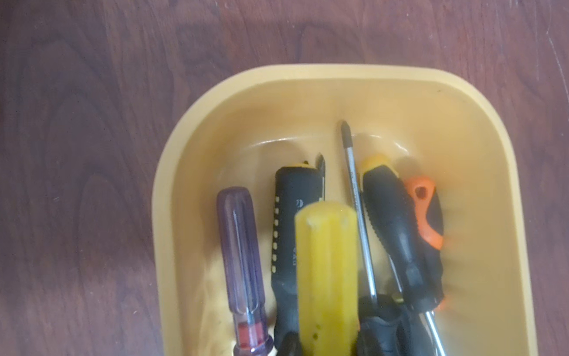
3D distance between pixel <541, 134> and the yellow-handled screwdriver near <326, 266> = 256 mm
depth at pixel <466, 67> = 202 mm
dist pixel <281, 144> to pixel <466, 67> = 153 mm
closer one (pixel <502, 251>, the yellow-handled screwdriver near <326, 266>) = the yellow-handled screwdriver near <326, 266>
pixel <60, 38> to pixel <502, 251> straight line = 252 mm
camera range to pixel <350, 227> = 65 mm
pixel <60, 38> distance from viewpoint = 166 mm
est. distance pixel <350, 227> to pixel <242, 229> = 102 mm
